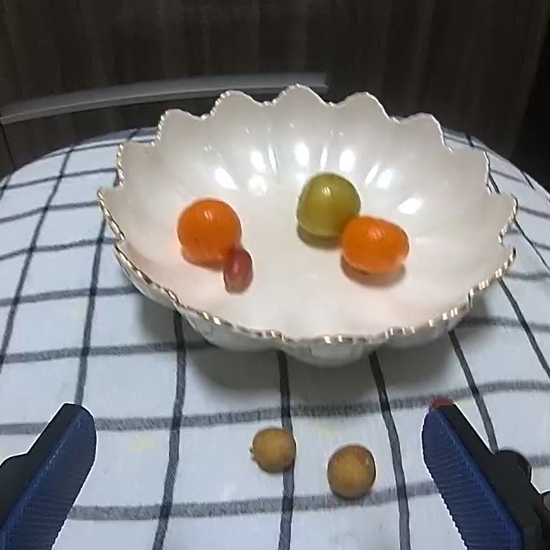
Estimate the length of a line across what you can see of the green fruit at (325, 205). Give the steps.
Physical span ≈ 4.8 cm
Edges: (304, 231), (347, 180)
Apparent span = √((347 - 304)² + (231 - 180)²) = 67 px
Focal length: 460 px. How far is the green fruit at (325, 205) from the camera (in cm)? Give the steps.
Depth = focal length × physical span / apparent span = 460 × 4.8 / 67 = 33.0 cm
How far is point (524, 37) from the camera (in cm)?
65.8
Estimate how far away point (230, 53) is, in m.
0.68
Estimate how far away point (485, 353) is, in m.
0.27
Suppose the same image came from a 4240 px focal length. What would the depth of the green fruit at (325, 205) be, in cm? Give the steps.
Depth = focal length × physical span / apparent span = 4240 × 4.8 / 67 = 303.8 cm
